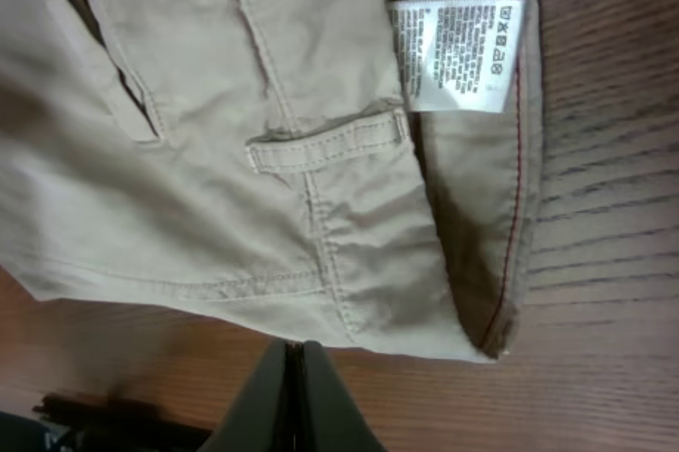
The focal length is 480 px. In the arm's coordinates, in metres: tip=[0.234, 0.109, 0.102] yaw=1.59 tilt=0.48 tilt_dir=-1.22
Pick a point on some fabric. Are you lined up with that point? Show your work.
Fabric: pixel (143, 67)
Spot straight below the gripper: (405, 171)
Error right in the picture ≈ -0.095 m
Error up in the picture ≈ 0.024 m
Picture right, in the arm's axes = (cos(yaw), sin(yaw)) = (cos(1.59), sin(1.59)) = (-0.019, 1.000)
Picture up, in the arm's axes = (-sin(yaw), cos(yaw)) = (-1.000, -0.019)
Move = error right × picture right + error up × picture up = -0.095 × (-0.019, 1.000) + 0.024 × (-1.000, -0.019) = (-0.022, -0.095) m
Target = tip + move = (0.234, 0.109) + (-0.022, -0.095) = (0.212, 0.014) m
Distance to move = √((-0.022)² + (-0.095)²) = 0.098 m
Lined up (within 0.02 m)? 0.098 ≥ 0.02, so no
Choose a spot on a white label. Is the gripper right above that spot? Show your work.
White label: pixel (455, 31)
Spot straight below the gripper: (405, 171)
Error right in the picture ≈ 0.006 m
Error up in the picture ≈ 0.044 m
Picture right, in the arm's axes = (cos(yaw), sin(yaw)) = (cos(1.59), sin(1.59)) = (-0.019, 1.000)
Picture up, in the arm's axes = (-sin(yaw), cos(yaw)) = (-1.000, -0.019)
Move = error right × picture right + error up × picture up = 0.006 × (-0.019, 1.000) + 0.044 × (-1.000, -0.019) = (-0.044, 0.005) m
Target = tip + move = (0.234, 0.109) + (-0.044, 0.005) = (0.190, 0.114) m
Distance to move = √((-0.044)² + 0.005²) = 0.044 m
Lined up (within 0.02 m)? 0.044 ≥ 0.02, so no
